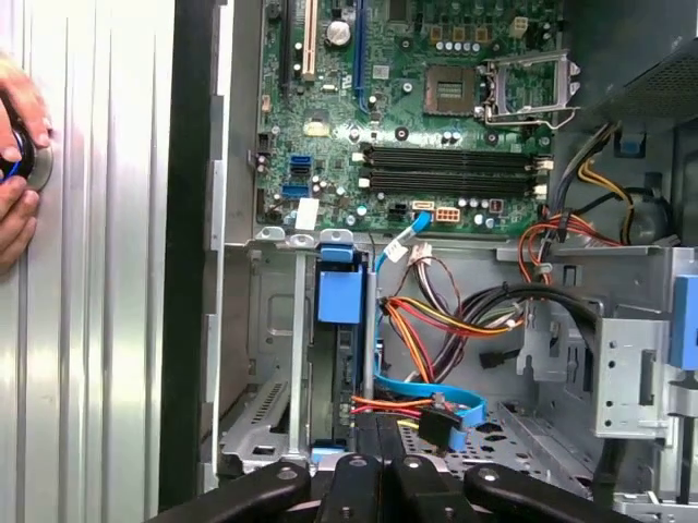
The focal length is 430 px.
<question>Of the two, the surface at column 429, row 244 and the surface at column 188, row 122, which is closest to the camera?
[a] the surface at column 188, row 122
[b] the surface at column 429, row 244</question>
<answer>a</answer>
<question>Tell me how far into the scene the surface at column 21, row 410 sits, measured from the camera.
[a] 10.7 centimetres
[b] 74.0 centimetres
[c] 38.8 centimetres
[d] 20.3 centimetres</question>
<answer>c</answer>
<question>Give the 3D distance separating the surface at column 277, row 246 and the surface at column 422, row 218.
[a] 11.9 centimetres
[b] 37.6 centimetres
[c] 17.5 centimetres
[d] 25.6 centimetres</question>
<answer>a</answer>
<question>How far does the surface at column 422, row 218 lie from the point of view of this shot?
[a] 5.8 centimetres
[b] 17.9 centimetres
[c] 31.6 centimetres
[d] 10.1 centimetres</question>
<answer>c</answer>
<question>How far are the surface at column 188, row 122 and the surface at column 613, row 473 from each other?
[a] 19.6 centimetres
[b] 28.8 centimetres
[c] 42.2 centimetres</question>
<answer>b</answer>
